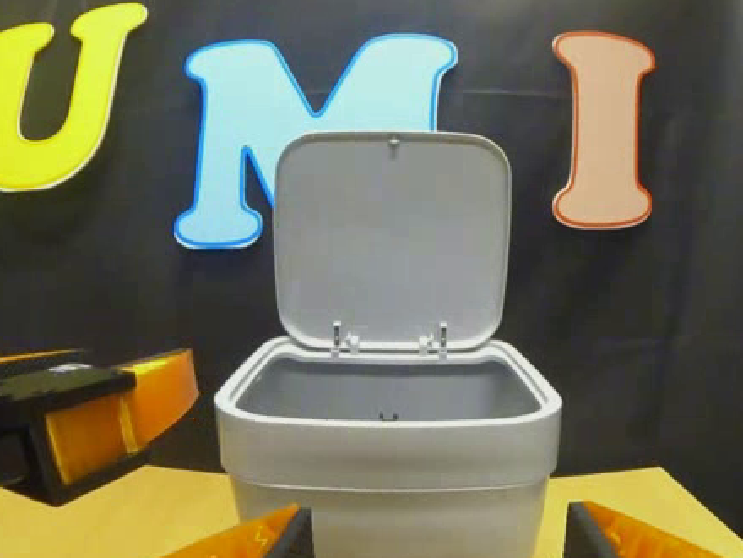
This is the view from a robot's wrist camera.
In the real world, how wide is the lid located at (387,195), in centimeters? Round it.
19 cm
